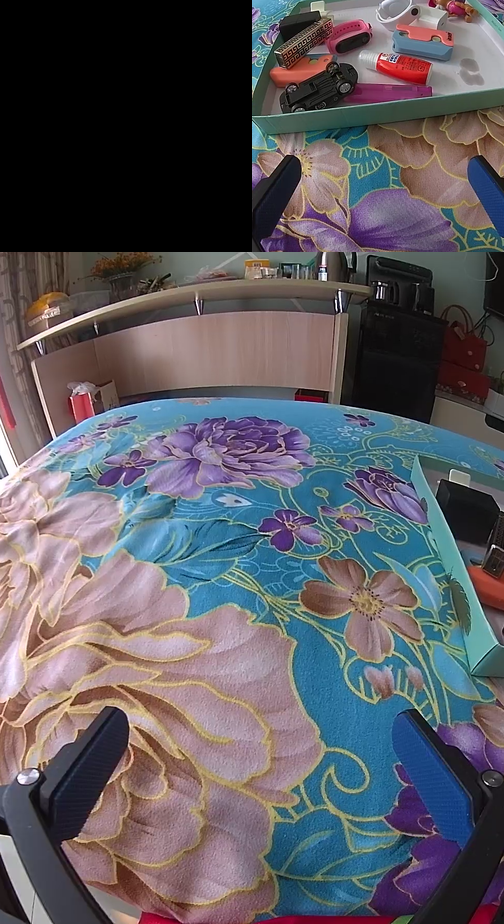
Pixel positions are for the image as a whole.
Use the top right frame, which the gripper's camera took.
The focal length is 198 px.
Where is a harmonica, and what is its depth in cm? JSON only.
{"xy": [304, 42], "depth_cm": 19.1}
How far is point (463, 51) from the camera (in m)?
0.22
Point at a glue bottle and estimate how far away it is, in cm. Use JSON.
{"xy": [400, 66], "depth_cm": 18.2}
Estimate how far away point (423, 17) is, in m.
0.23
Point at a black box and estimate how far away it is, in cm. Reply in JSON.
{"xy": [299, 23], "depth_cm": 21.1}
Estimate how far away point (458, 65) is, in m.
0.21
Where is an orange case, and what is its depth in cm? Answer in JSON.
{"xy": [300, 71], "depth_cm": 18.3}
